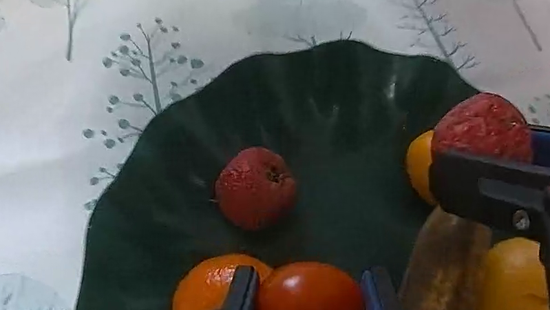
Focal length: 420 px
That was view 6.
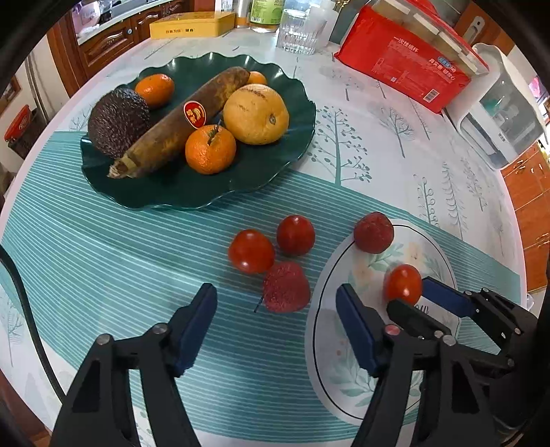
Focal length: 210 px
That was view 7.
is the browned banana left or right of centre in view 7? left
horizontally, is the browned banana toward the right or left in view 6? right
